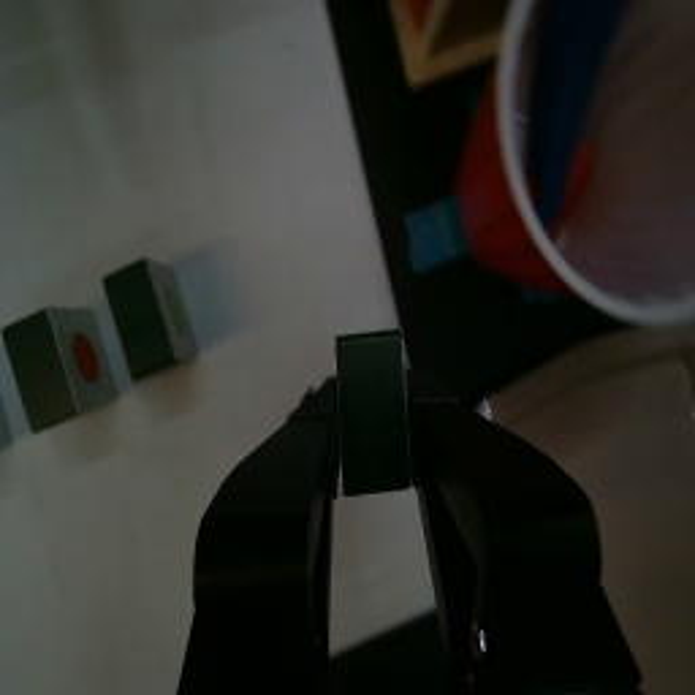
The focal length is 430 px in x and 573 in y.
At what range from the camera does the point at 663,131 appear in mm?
160

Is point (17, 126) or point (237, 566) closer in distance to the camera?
point (237, 566)

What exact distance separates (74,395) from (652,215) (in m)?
0.24

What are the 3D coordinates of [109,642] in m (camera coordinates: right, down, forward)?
(-0.125, 0.114, 0.218)

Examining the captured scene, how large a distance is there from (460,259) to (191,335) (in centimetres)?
14.2

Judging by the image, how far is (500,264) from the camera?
0.18 meters

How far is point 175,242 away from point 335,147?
0.294 feet

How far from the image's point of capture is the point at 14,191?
20.9 cm

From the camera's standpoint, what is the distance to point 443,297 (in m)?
0.22

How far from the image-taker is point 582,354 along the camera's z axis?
0.722 ft

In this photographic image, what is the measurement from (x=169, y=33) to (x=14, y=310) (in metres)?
0.13

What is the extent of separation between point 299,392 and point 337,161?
0.300 ft

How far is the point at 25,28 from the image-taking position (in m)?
0.21

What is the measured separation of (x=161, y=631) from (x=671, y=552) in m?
0.28

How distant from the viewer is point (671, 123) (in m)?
0.16

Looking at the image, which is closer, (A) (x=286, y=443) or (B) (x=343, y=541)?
(A) (x=286, y=443)

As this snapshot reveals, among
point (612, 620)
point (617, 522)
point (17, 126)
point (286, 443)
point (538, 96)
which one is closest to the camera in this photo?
point (612, 620)

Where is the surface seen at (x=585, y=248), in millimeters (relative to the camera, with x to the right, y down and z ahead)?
(105, -34, 189)

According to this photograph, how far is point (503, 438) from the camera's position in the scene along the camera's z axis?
9.5 centimetres

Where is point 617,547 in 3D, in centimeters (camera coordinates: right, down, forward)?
(14.9, 8.3, 23.5)

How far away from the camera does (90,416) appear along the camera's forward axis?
0.703 ft

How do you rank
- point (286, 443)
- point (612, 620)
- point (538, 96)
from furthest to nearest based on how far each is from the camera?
point (538, 96)
point (286, 443)
point (612, 620)

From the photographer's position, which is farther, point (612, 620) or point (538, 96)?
point (538, 96)
